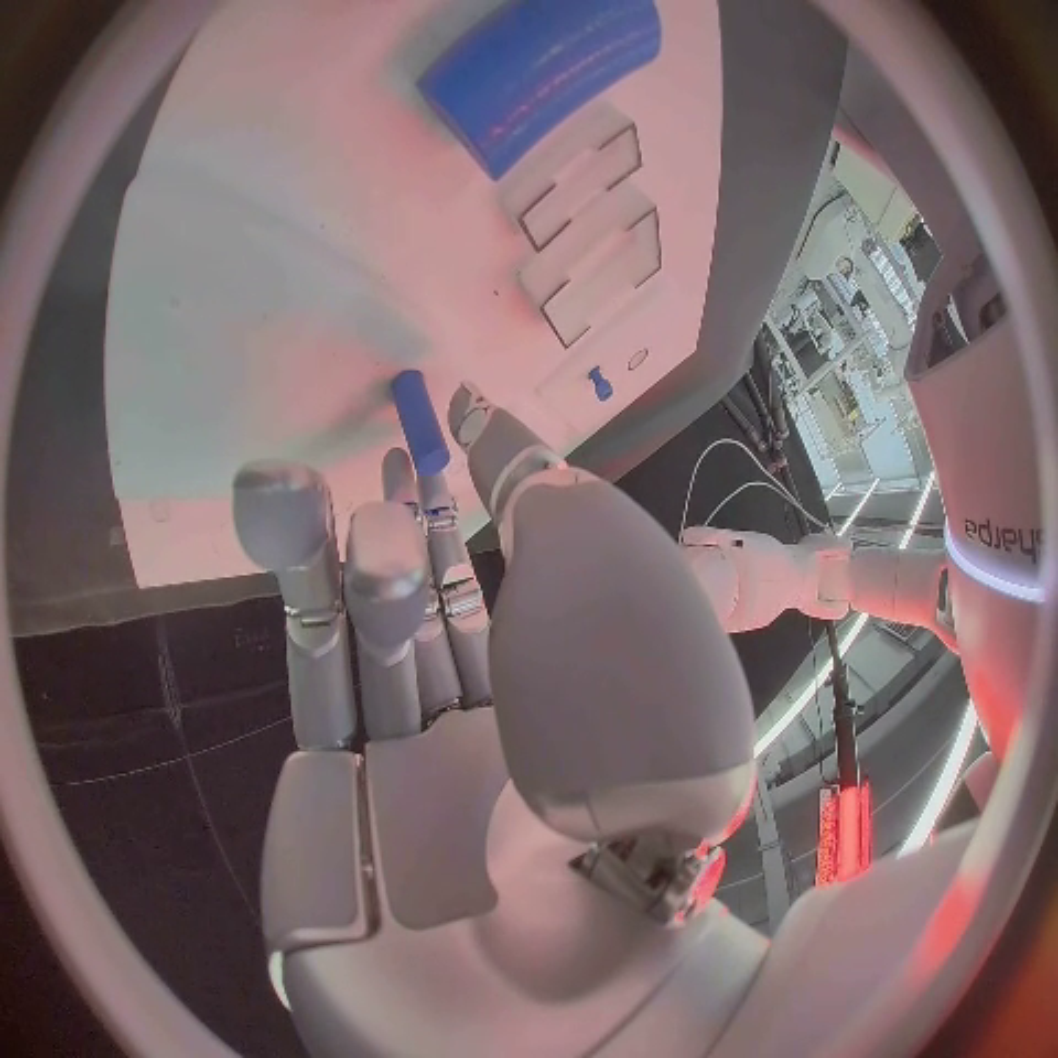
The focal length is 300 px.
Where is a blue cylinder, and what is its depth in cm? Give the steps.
Location: (428, 446)
Edges: (403, 374), (435, 472)
Span in pixels = sqrt((435 - 403)^2 + (472 - 374)^2) = 103 px
Physical span: about 4.2 cm
Distance from the camera = focal length * physical span / span in pixels = 300 * 4.2 / 103 = 12.2 cm
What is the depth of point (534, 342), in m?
0.168
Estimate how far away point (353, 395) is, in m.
0.130
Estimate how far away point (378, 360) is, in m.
0.123
